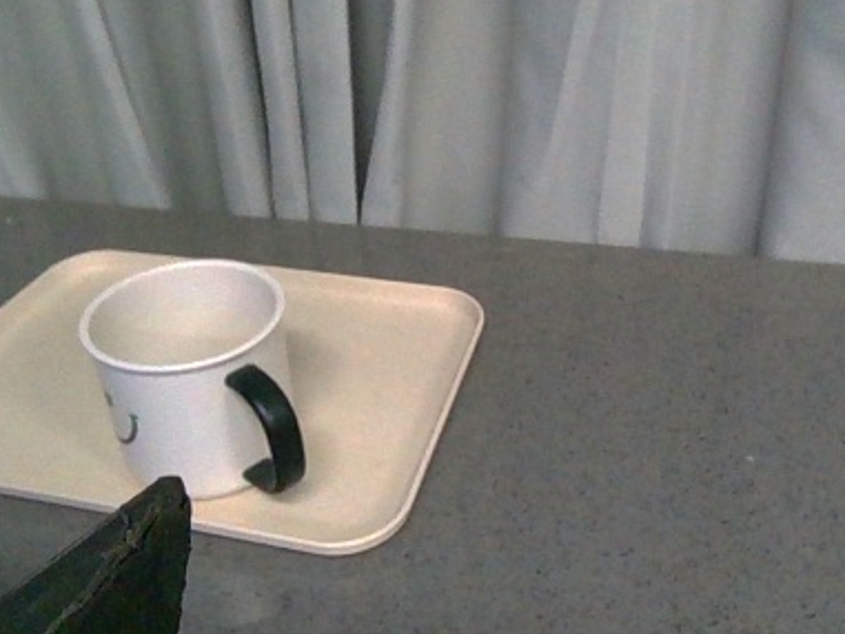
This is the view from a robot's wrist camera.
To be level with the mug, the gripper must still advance 31.4cm.
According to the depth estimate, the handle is 39.8cm from the camera.
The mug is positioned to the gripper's left.
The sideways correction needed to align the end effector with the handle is 10.2cm to the left.
